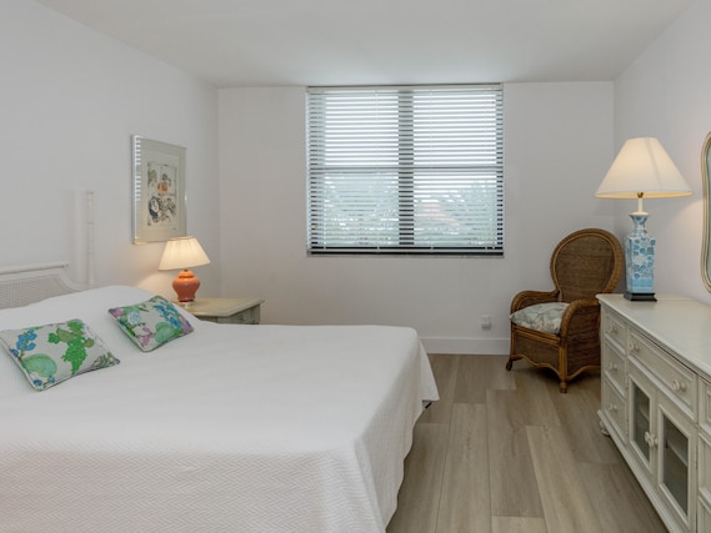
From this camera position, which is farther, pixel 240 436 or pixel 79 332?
pixel 79 332

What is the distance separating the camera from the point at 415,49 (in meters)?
4.12

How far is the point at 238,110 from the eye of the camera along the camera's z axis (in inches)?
216

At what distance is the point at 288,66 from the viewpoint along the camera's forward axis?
4.64 metres

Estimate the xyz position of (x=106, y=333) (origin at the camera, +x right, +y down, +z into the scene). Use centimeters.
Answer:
(-122, 33, 294)

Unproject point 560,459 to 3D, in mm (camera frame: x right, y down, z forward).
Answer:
(1038, 981, 2983)

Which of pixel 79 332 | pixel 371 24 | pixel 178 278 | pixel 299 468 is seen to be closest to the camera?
pixel 299 468

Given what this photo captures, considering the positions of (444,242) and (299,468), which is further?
(444,242)

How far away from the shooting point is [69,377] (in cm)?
252

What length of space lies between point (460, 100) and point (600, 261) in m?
1.86

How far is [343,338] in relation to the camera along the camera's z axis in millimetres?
3201

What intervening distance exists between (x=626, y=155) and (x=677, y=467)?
1.76 meters

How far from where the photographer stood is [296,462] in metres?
1.74

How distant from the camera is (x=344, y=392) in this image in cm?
224

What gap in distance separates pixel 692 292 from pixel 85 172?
3572mm

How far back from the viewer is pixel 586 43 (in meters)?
3.93

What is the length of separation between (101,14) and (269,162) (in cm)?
219

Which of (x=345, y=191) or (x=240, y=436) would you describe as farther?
(x=345, y=191)

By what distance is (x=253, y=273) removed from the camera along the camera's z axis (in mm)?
5534

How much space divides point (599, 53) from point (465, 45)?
984mm

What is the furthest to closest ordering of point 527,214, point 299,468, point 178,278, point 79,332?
point 527,214
point 178,278
point 79,332
point 299,468

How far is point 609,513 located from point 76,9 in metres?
3.69

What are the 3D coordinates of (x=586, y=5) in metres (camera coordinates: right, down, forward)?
(1.28, -1.44, 3.25)
